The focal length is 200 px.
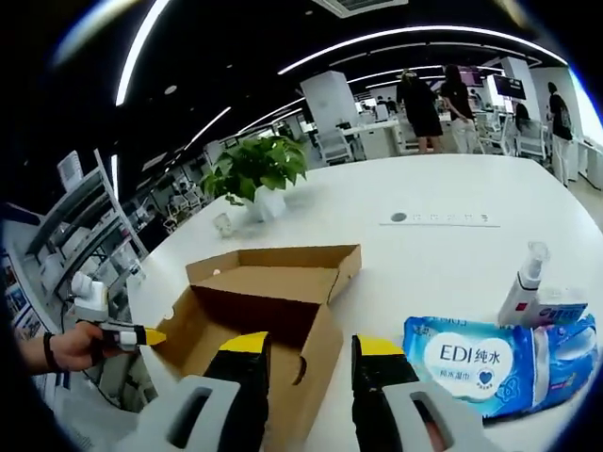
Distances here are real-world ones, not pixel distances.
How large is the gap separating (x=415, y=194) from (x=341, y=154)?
9.325 feet

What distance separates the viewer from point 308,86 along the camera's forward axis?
161.08 inches

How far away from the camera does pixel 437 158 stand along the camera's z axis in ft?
2.27

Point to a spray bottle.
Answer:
(527,282)

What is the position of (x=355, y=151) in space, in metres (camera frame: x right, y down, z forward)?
(0.781, -1.562, 3.124)

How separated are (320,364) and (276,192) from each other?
0.61 m

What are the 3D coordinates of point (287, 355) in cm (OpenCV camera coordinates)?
(-3.2, 16.0, 24.6)

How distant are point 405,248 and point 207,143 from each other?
652.6cm

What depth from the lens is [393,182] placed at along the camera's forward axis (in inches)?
24.37

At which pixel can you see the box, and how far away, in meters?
[273,298], 0.239 meters

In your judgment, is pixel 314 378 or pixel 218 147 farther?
pixel 218 147

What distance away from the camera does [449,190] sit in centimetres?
45.2

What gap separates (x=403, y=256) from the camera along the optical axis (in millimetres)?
331

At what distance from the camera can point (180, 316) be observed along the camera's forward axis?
0.29 metres

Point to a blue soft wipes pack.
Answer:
[481,362]

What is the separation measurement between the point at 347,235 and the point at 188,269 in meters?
0.35

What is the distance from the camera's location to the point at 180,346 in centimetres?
26.5

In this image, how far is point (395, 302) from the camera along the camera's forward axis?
0.866 ft

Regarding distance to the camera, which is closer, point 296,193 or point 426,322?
point 426,322

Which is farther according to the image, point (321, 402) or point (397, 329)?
point (397, 329)
